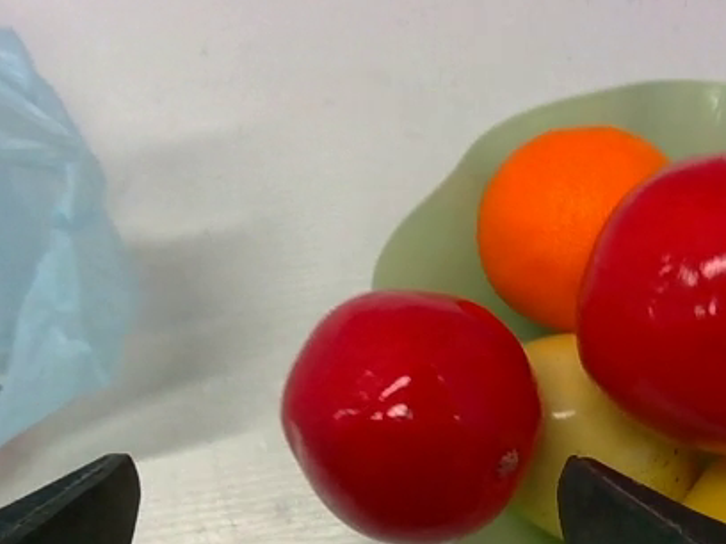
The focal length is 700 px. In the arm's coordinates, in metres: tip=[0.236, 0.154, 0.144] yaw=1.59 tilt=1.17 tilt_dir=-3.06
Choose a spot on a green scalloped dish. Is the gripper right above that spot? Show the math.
Green scalloped dish: at (694, 118)
Spot straight below the gripper: (372, 498)
Gap right in the picture: about 0.120 m
Gap up in the picture: about 0.152 m
Picture right, in the arm's axes = (cos(yaw), sin(yaw)) = (cos(1.59), sin(1.59)) = (-0.019, 1.000)
Picture up, in the arm's axes = (-sin(yaw), cos(yaw)) = (-1.000, -0.019)
Move = gap right * picture right + gap up * picture up = 0.120 * (-0.019, 1.000) + 0.152 * (-1.000, -0.019) = (-0.154, 0.117) m
Target = tip + move = (0.236, 0.154) + (-0.154, 0.117) = (0.082, 0.271) m
Length of the move = sqrt((-0.154)^2 + 0.117^2) = 0.193 m
Lined up (within 0.02 m)? 0.193 >= 0.02, so no
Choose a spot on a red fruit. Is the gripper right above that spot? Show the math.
Red fruit: at (410, 402)
Spot straight below the gripper: (372, 498)
Gap right in the picture: about 0.011 m
Gap up in the picture: about 0.023 m
Picture right, in the arm's axes = (cos(yaw), sin(yaw)) = (cos(1.59), sin(1.59)) = (-0.019, 1.000)
Picture up, in the arm's axes = (-sin(yaw), cos(yaw)) = (-1.000, -0.019)
Move = gap right * picture right + gap up * picture up = 0.011 * (-0.019, 1.000) + 0.023 * (-1.000, -0.019) = (-0.023, 0.011) m
Target = tip + move = (0.236, 0.154) + (-0.023, 0.011) = (0.213, 0.165) m
Length of the move = sqrt((-0.023)^2 + 0.011^2) = 0.025 m
Lined up (within 0.02 m)? 0.025 >= 0.02, so no
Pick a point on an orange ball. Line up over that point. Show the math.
Orange ball: at (548, 203)
Spot straight below the gripper: (372, 498)
Gap right in the picture: about 0.057 m
Gap up in the picture: about 0.099 m
Picture right, in the arm's axes = (cos(yaw), sin(yaw)) = (cos(1.59), sin(1.59)) = (-0.019, 1.000)
Picture up, in the arm's axes = (-sin(yaw), cos(yaw)) = (-1.000, -0.019)
Move = gap right * picture right + gap up * picture up = 0.057 * (-0.019, 1.000) + 0.099 * (-1.000, -0.019) = (-0.100, 0.055) m
Target = tip + move = (0.236, 0.154) + (-0.100, 0.055) = (0.136, 0.209) m
Length of the move = sqrt((-0.100)^2 + 0.055^2) = 0.114 m
Lined up before the move (within 0.02 m)? 0.114 >= 0.02, so no
